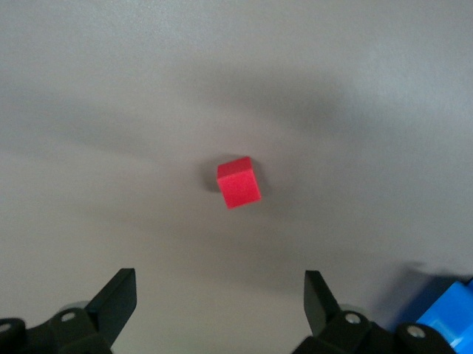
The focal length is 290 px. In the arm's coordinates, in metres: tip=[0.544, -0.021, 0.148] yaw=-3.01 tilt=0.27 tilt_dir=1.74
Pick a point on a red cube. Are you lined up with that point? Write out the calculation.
Red cube: pixel (239, 182)
Spot straight below the gripper: (226, 203)
Offset right in the picture: about 0.012 m
Offset up in the picture: about 0.021 m
Picture right, in the arm's axes = (cos(yaw), sin(yaw)) = (cos(-3.01), sin(-3.01)) = (-0.991, -0.131)
Picture up, in the arm's axes = (-sin(yaw), cos(yaw)) = (0.131, -0.991)
Move = offset right * picture right + offset up * picture up = 0.012 * (-0.991, -0.131) + 0.021 * (0.131, -0.991) = (-0.009, -0.022) m
Target = tip + move = (0.544, -0.021) + (-0.009, -0.022) = (0.535, -0.043) m
Distance to move = sqrt((-0.009)^2 + (-0.022)^2) = 0.024 m
Lined up (within 0.02 m)? 0.024 >= 0.02, so no
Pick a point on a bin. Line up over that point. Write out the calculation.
Bin: pixel (450, 314)
Spot straight below the gripper: (226, 203)
Offset right in the picture: about 0.253 m
Offset up in the picture: about -0.148 m
Picture right, in the arm's axes = (cos(yaw), sin(yaw)) = (cos(-3.01), sin(-3.01)) = (-0.991, -0.131)
Picture up, in the arm's axes = (-sin(yaw), cos(yaw)) = (0.131, -0.991)
Move = offset right * picture right + offset up * picture up = 0.253 * (-0.991, -0.131) + (-0.148) * (0.131, -0.991) = (-0.270, 0.114) m
Target = tip + move = (0.544, -0.021) + (-0.270, 0.114) = (0.274, 0.093) m
Distance to move = sqrt((-0.270)^2 + 0.114^2) = 0.293 m
Lined up to begin with (within 0.02 m)? 0.293 >= 0.02, so no
